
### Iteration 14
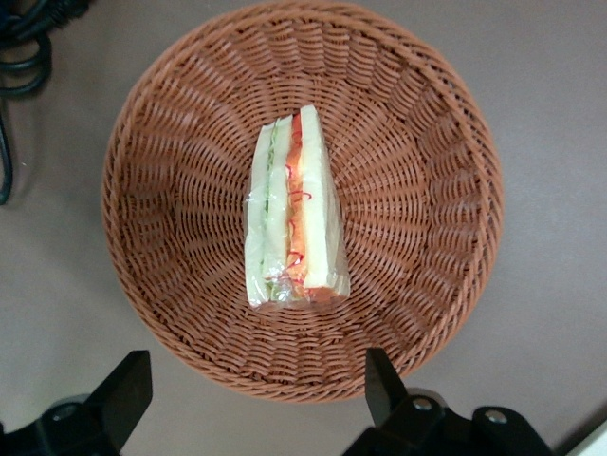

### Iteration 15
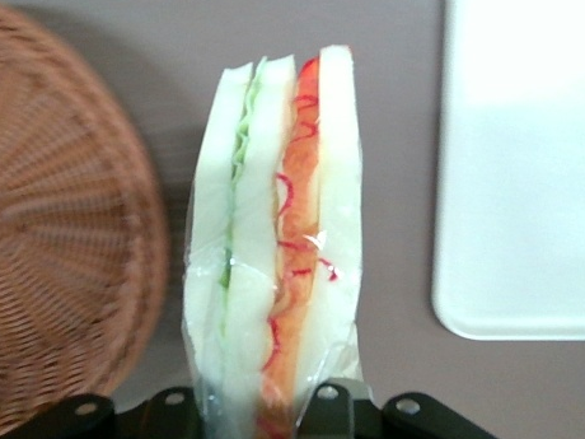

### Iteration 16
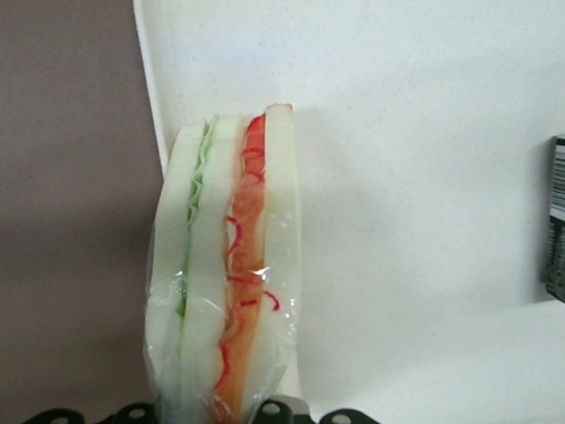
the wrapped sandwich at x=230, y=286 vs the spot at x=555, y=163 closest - The wrapped sandwich at x=230, y=286.
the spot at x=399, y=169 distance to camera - 19.6 centimetres.
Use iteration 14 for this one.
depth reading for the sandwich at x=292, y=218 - 21.7 centimetres.
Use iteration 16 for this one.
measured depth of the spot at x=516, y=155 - 19.6 centimetres.
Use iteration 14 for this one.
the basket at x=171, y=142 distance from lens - 29.6 centimetres.
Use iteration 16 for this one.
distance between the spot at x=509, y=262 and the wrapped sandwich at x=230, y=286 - 15.0 centimetres.
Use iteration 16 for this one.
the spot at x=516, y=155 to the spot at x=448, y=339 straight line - 9.4 centimetres.
